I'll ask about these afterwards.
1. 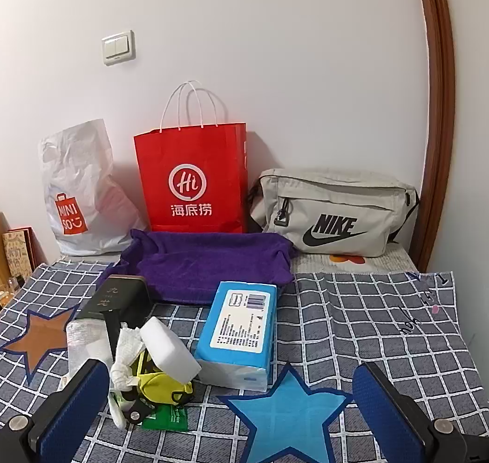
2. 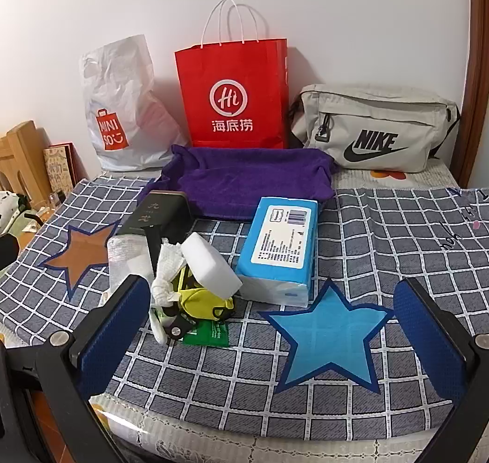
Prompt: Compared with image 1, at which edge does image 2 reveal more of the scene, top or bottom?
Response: bottom

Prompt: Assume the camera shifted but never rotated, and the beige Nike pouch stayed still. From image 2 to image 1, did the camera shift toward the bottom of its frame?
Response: no

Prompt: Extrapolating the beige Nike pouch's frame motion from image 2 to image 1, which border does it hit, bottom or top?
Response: bottom

